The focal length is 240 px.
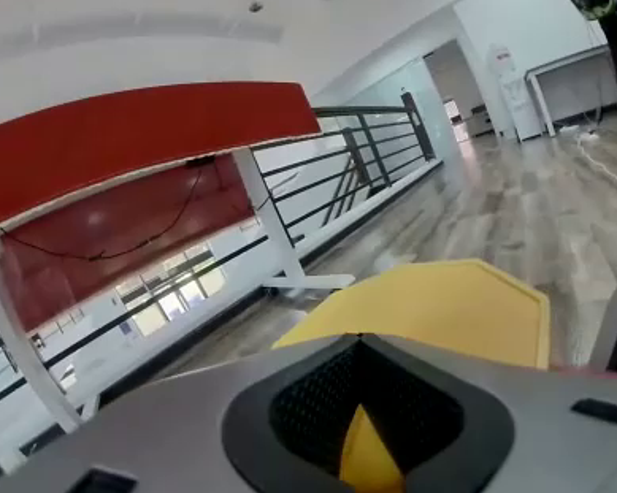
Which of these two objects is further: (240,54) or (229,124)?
(240,54)

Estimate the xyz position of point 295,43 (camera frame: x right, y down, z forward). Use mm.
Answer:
(-405, -3856, 3714)

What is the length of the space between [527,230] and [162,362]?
1439mm

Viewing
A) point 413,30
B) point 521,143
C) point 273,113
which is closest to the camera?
point 273,113

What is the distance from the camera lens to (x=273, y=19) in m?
3.191

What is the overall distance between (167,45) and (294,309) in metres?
4.583

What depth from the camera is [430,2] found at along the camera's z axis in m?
2.014

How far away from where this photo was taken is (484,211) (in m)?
0.887

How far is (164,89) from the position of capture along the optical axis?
1.535 feet

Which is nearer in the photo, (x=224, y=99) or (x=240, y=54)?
(x=224, y=99)

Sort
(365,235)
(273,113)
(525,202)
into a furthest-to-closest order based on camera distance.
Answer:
(365,235)
(525,202)
(273,113)

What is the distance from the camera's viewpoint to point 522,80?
1.671m

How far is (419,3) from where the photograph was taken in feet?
6.956

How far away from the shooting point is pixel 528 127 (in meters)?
1.853

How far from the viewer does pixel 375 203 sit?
1.987 meters

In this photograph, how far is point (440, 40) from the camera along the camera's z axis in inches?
116.55

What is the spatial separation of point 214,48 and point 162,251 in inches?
175.91

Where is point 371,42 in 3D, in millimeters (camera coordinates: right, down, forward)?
(863, -3175, 2849)

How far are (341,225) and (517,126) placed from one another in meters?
2.546

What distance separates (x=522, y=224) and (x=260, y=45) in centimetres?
524.3

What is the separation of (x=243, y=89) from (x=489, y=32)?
338.9 centimetres

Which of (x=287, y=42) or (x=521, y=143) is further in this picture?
(x=287, y=42)

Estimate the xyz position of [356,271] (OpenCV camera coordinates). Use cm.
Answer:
(20.0, 11.1, 100.8)
